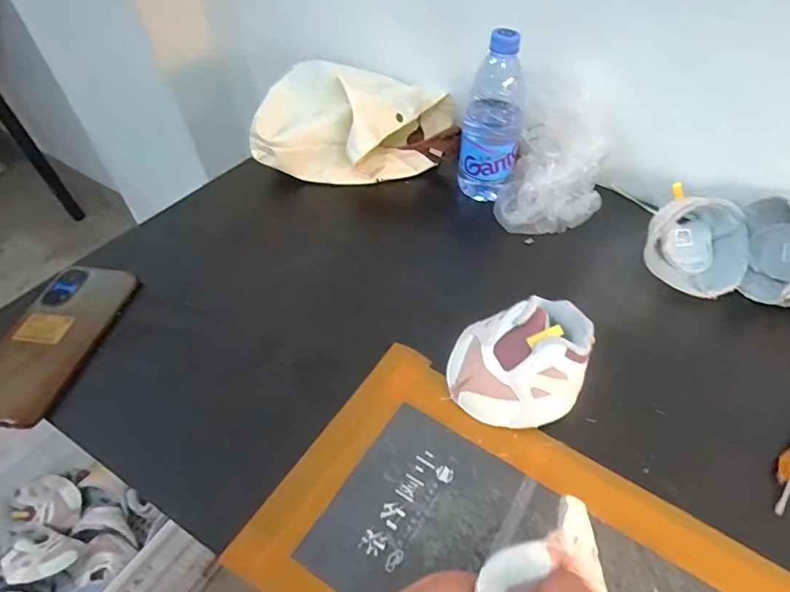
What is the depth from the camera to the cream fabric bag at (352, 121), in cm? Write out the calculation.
Edge pixels: (252, 119), (436, 165)
Actual span parallel to the image plane: about 24.8 cm
Span in pixels = sqrt((436 - 252)^2 + (165 - 119)^2) = 190 px
Focal length: about 470 px
Depth = focal length * actual span / span in pixels = 470 * 24.8 / 190 = 61.3 cm
